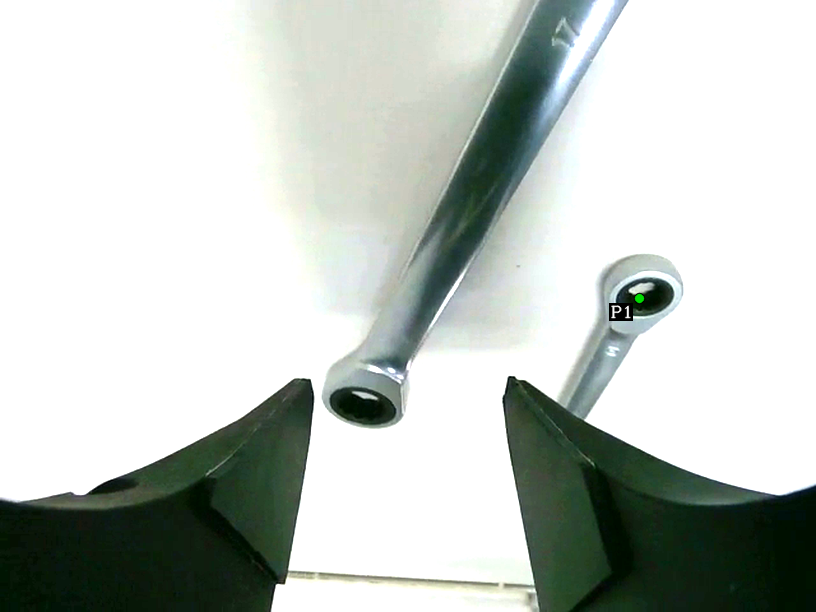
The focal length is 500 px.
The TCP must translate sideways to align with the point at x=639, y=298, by 7 centimeters right.
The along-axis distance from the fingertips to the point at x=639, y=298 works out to 2 centimeters.
